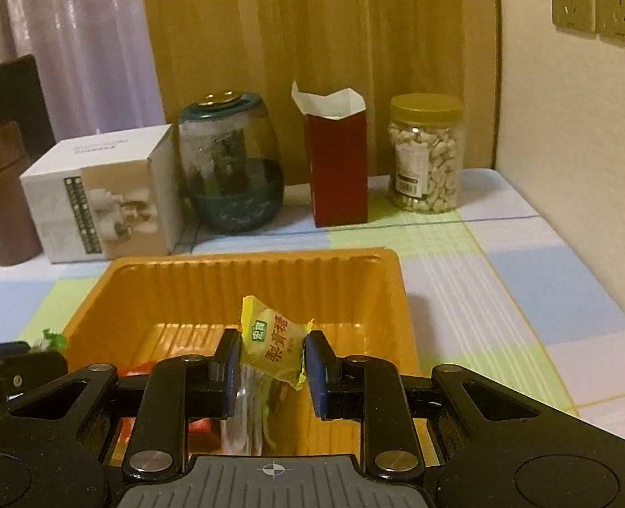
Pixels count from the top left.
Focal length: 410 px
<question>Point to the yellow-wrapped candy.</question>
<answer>(274, 343)</answer>
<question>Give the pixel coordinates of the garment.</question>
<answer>no garment visible</answer>
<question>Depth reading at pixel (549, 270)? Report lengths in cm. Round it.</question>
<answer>41</answer>
